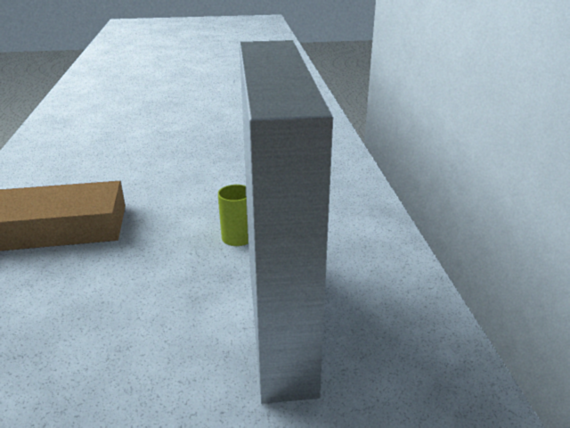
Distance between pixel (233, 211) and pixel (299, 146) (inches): 11
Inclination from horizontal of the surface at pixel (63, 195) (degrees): 0
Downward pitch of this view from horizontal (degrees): 31
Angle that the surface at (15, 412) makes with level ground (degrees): 0
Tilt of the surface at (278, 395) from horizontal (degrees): 90
